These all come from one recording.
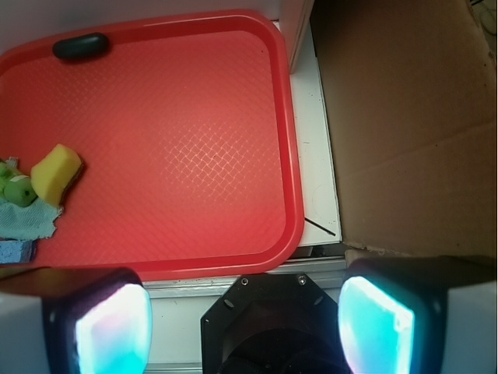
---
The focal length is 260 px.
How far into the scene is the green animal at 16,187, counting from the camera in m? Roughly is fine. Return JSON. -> {"value_m": 0.26}
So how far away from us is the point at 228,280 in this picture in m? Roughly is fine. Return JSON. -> {"value_m": 0.28}
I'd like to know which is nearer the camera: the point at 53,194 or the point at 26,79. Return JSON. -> {"value": "point at 53,194"}
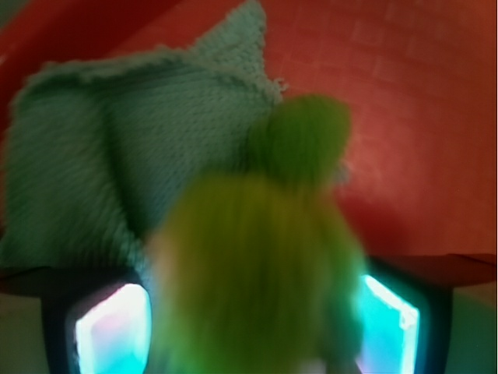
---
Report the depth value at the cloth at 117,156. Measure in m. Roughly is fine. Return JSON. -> {"value_m": 0.06}
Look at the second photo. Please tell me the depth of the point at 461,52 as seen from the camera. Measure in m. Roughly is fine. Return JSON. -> {"value_m": 0.07}
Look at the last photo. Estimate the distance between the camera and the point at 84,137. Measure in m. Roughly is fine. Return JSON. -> {"value_m": 0.06}
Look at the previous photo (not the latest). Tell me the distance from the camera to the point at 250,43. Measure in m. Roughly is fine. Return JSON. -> {"value_m": 0.30}
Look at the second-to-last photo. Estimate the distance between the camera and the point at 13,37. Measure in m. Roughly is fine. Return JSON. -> {"value_m": 0.29}
